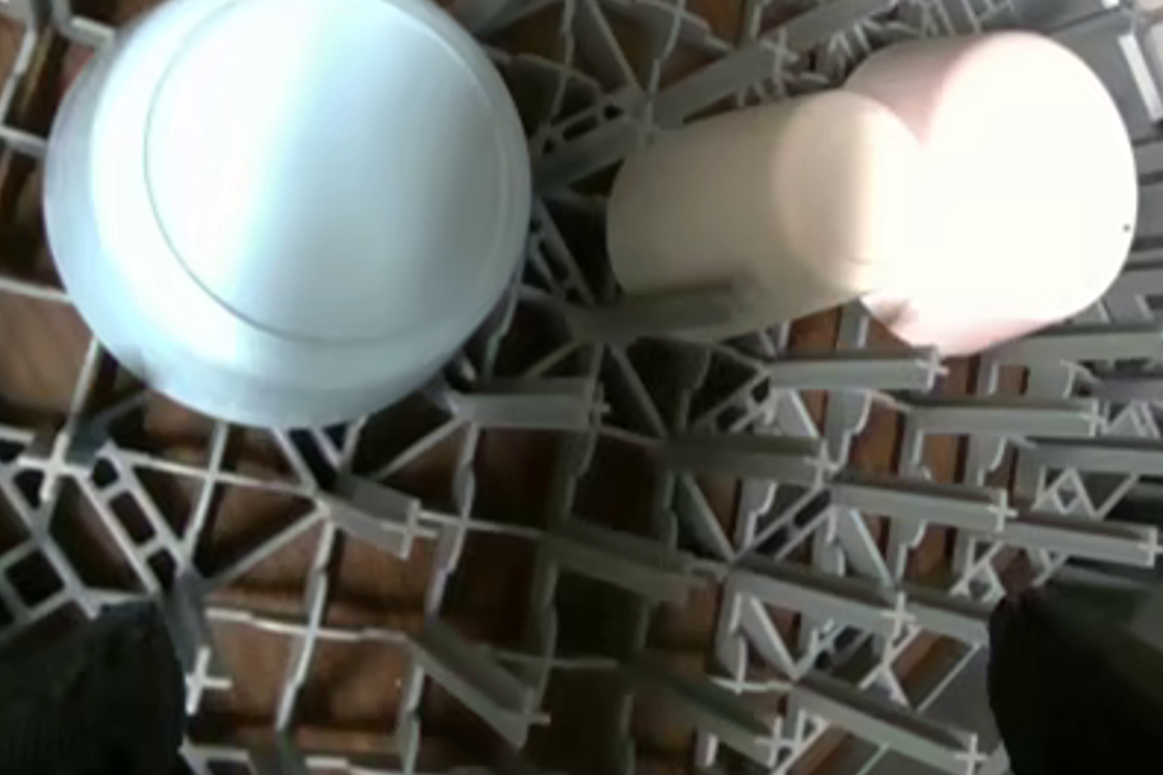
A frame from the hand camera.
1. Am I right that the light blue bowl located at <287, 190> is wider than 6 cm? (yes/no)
Yes.
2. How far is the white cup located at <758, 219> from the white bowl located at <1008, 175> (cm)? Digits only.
10.2
